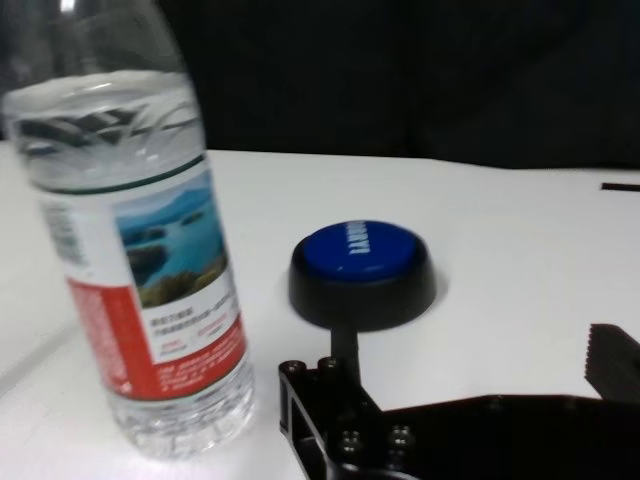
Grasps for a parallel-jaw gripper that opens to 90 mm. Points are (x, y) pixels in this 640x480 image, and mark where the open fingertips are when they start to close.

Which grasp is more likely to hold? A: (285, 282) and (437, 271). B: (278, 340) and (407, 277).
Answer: A

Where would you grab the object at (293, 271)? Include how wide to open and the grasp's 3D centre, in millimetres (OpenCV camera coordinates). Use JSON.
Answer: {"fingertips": [[288, 279], [439, 288]], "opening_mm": 90, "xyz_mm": [19, 21, 351]}

